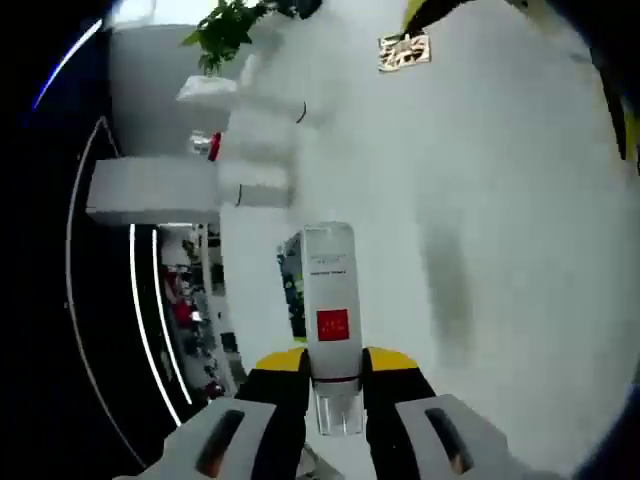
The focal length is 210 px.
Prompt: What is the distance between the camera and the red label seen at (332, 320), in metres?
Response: I'd estimate 0.098 metres.

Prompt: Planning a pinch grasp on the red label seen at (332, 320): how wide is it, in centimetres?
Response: Something like 1.4 centimetres.

